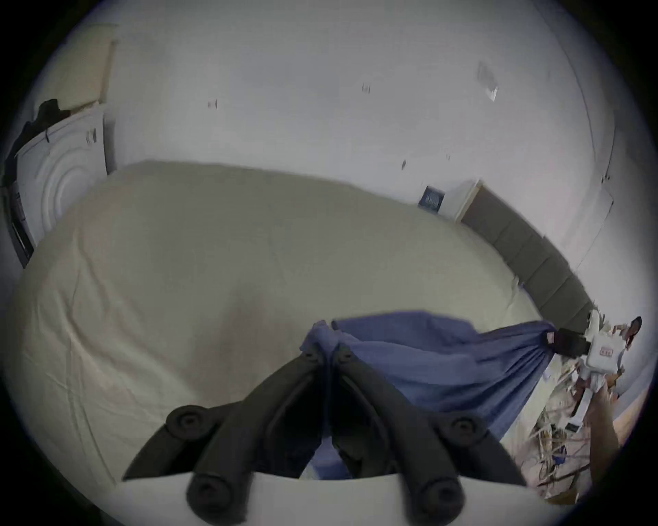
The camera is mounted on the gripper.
1. Give me the range from the camera to the point at [247, 103]. Use centimetres. No need to be exact. Don't use digits.
Fifty-nine centimetres.
2. Looking at this photo, would you say the point at [411, 153] is nearer to the camera than the point at [390, 304]?
No.
3. Need depth of the point at [420, 266] from the camera. Use centimetres. No need to be exact. Don't use digits.
Fifty-two centimetres.
